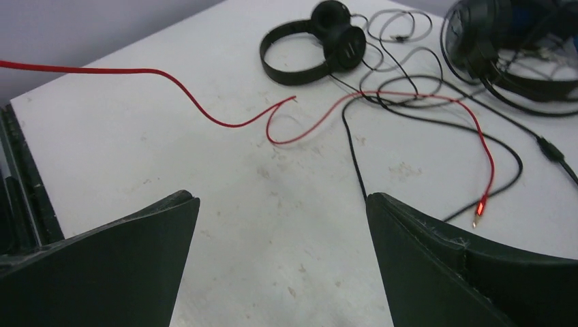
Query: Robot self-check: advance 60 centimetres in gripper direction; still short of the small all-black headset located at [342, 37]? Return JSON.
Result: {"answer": false}
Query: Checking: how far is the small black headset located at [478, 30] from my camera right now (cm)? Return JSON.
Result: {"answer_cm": 39.8}
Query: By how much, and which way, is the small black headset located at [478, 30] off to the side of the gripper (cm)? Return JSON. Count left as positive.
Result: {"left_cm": -26.5}
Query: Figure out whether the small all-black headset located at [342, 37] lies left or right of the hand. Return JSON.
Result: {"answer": "right"}
